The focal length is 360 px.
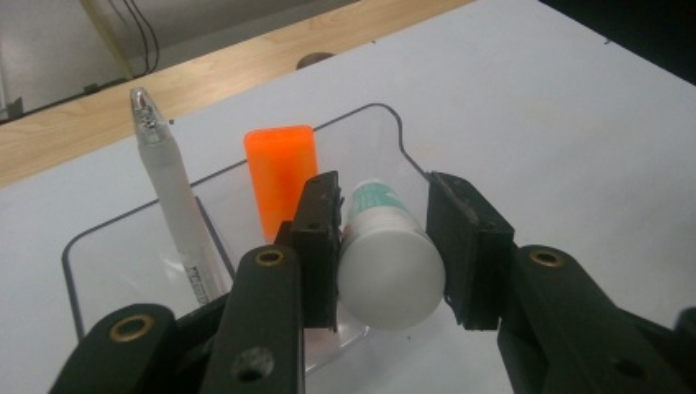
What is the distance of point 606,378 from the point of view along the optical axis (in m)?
0.045

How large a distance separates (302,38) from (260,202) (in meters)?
0.309

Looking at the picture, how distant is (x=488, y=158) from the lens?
0.266 meters

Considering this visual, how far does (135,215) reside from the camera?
0.240 m

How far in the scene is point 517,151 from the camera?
10.63 inches

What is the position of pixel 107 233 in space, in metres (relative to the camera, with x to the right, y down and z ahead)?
(-0.158, 0.024, 0.232)

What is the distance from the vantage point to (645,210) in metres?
0.239

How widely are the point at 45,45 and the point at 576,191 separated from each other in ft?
6.727

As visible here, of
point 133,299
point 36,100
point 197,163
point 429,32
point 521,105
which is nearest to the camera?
point 133,299

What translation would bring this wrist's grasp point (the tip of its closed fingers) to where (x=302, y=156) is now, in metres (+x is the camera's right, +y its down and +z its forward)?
(-0.026, -0.016, 0.015)

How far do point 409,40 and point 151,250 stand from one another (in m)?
0.293

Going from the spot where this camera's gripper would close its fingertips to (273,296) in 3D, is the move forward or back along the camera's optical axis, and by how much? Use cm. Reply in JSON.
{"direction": "back", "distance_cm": 5.1}

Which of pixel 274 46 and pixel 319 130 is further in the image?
pixel 274 46

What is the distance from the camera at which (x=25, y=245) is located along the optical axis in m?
0.227

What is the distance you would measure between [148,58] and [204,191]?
1.505 metres

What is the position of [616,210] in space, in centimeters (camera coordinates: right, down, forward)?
(18.2, 0.9, 24.0)

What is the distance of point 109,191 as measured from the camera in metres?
0.251

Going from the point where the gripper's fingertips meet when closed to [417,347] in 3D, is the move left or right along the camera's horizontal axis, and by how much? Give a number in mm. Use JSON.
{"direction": "right", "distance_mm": 28}

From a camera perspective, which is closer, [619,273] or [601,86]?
[619,273]

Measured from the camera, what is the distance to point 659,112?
0.965 ft

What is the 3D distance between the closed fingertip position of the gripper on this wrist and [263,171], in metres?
0.043

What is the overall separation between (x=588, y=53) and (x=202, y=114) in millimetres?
362

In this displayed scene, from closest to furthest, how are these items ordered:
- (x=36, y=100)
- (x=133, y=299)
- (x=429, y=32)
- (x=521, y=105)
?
(x=133, y=299)
(x=521, y=105)
(x=429, y=32)
(x=36, y=100)

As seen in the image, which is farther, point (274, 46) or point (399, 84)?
point (274, 46)

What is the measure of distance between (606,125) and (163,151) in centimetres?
32.2

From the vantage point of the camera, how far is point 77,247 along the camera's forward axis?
226mm

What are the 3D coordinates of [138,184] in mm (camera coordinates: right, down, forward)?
(-150, -9, 254)
